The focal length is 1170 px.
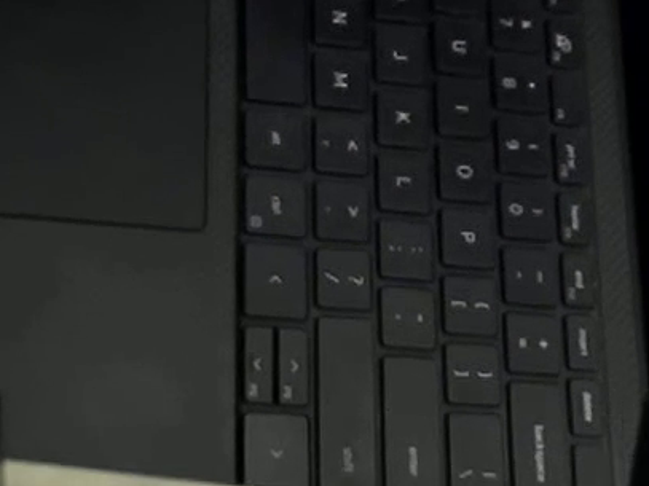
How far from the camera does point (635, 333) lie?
1.159 ft

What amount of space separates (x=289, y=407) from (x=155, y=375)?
36mm

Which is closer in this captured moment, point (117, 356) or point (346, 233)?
point (117, 356)

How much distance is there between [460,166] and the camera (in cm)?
34.6

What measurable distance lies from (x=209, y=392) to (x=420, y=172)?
3.53 inches

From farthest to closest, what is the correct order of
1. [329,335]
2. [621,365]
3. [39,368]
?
[621,365] > [329,335] > [39,368]

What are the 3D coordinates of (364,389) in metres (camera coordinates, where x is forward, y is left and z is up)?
(0.313, -0.010, -0.039)

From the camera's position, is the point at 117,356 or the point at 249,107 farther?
the point at 249,107

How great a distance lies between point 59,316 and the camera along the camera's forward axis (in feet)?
0.954

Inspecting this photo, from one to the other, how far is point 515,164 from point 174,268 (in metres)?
0.108

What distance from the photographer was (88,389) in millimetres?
288

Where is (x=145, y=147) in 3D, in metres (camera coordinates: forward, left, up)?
(0.312, 0.048, 0.026)

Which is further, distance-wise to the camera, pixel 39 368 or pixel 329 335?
pixel 329 335

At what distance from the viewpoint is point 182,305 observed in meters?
0.304

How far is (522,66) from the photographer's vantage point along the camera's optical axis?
364mm

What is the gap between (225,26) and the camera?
33.2 centimetres

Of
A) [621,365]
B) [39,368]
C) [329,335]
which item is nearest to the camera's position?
[39,368]

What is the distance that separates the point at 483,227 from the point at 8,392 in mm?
142

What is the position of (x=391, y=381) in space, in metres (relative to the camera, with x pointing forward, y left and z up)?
(0.317, -0.017, -0.037)

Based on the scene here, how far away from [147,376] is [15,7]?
10.6 centimetres

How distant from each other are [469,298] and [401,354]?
26 mm

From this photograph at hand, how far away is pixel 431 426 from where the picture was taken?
0.317 meters

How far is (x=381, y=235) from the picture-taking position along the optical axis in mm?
330
